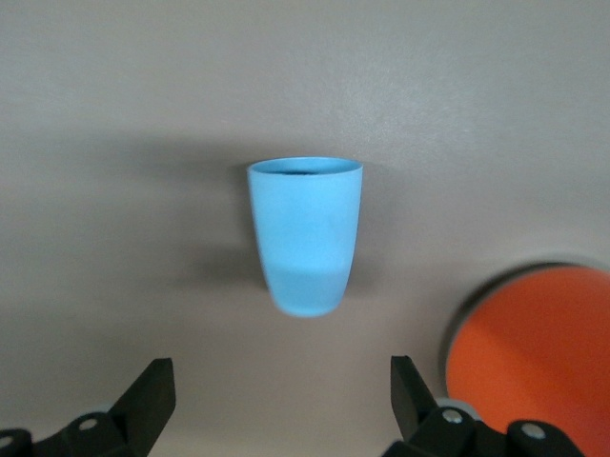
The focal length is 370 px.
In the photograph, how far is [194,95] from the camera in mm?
272

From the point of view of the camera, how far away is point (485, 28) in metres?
0.256

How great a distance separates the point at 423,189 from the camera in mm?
287

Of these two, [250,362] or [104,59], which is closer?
[104,59]

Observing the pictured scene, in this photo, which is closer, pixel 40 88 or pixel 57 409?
pixel 40 88

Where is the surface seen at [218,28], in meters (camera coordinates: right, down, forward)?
(-0.063, -0.143, 0.259)

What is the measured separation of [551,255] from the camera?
300 millimetres

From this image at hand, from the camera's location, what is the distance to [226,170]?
0.286 metres

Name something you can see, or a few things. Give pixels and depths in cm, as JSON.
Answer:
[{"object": "cup", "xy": [305, 233], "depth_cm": 24.8}]

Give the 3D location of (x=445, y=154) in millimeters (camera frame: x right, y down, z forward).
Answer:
(105, -57, 279)

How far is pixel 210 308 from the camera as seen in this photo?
0.317 meters

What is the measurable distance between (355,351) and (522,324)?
136 millimetres

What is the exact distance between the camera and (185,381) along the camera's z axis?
0.337 m

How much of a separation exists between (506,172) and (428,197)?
6.2 centimetres

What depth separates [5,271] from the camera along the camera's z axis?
1.022 ft

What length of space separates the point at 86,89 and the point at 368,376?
0.329m

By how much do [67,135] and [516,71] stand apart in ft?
1.108

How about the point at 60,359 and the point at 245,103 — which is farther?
the point at 60,359
